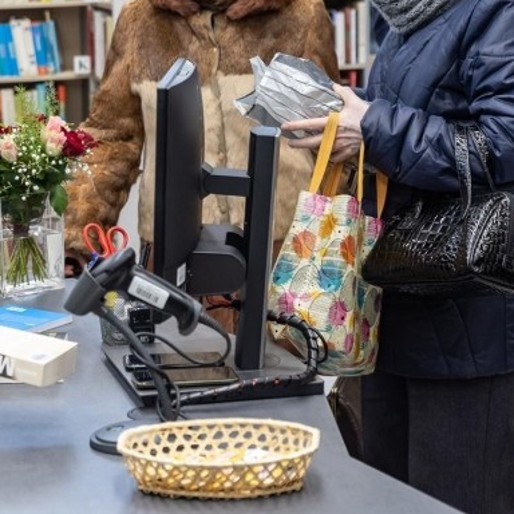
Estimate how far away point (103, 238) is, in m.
2.697
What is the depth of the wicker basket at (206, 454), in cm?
167.1
